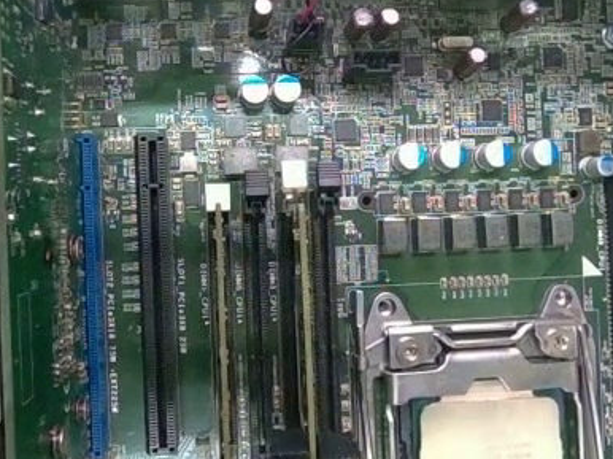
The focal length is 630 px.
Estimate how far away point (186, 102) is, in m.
0.186
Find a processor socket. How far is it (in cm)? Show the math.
Location: (489, 439)
Edge pixels: (363, 424), (599, 413)
Apparent size = sqrt((599 - 363)^2 + (424 - 413)^2) = 236 px
True size ≈ 7.2 cm
Depth = focal length * true size / apparent size = 630 * 7.2 / 236 = 19.2 cm
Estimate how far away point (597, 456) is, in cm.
19.0
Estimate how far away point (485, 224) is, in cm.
18.6
